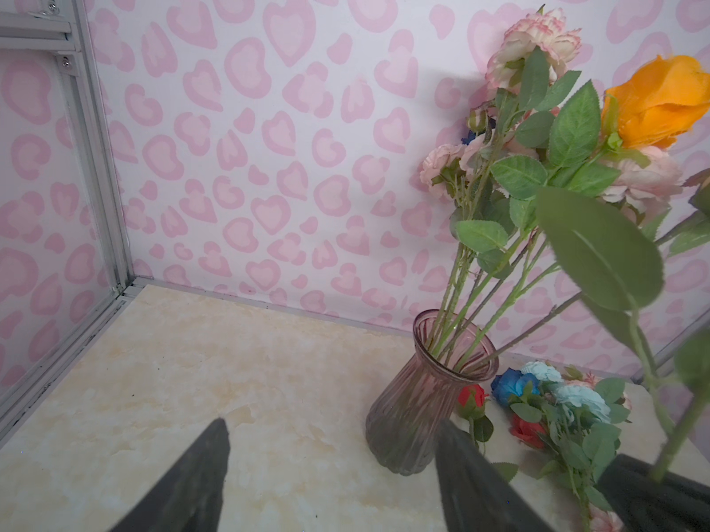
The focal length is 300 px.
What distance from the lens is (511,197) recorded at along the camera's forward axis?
0.289 meters

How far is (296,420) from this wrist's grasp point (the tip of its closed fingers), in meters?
0.401

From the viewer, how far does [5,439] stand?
0.329 meters

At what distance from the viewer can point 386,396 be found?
0.414 meters

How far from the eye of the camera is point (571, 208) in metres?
0.180

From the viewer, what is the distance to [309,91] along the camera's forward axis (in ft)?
1.479

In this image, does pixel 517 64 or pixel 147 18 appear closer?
pixel 517 64

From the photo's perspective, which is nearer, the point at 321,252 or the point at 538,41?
the point at 538,41

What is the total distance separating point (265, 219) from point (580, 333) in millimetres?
716

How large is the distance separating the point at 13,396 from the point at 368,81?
2.245 feet

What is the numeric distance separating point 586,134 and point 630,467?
23.1 centimetres

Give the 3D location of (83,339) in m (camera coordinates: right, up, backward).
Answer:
(-0.465, -0.118, -0.468)

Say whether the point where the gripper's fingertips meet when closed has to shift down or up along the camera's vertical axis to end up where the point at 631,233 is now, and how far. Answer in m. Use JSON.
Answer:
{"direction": "up", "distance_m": 0.067}

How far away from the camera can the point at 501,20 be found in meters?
0.423

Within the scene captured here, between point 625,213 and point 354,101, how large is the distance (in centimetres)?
35.5

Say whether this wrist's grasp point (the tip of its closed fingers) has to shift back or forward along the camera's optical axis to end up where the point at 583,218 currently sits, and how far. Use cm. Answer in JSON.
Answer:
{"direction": "forward", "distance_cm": 8.2}

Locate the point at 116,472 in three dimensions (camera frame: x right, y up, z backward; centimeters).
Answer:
(-28.9, -23.4, -33.5)

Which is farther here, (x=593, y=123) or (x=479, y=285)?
(x=479, y=285)

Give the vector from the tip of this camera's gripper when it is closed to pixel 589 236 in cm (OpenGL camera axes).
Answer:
(13.5, 6.6, -7.9)

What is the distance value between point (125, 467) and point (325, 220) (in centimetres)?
44.0

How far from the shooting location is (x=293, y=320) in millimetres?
605

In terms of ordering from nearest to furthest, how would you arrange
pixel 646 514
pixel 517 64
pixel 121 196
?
pixel 646 514
pixel 517 64
pixel 121 196

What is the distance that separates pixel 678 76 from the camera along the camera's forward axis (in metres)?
0.238

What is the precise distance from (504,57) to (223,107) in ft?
1.270

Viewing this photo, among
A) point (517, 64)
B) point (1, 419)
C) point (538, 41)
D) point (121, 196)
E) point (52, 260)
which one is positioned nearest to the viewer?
point (538, 41)

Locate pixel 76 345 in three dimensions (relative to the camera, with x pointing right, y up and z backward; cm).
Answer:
(-46.8, -12.4, -45.8)

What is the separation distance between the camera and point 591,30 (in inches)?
17.10
